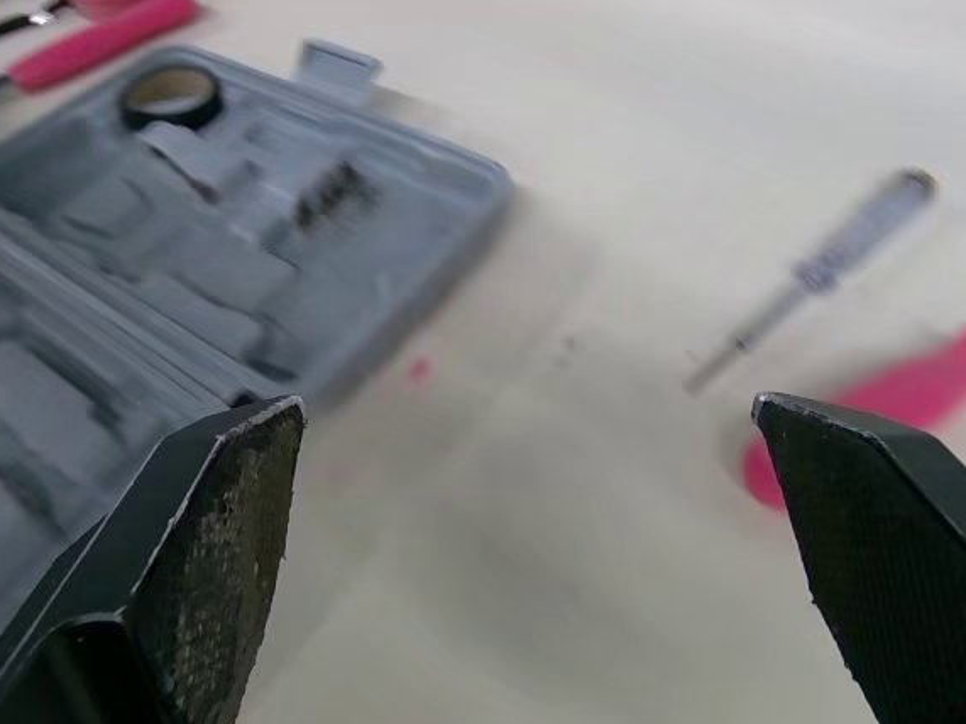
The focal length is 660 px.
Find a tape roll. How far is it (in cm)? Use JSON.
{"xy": [181, 93], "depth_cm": 29.6}
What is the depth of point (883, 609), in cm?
7.1
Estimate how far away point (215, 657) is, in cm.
6.7
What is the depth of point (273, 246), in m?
0.24
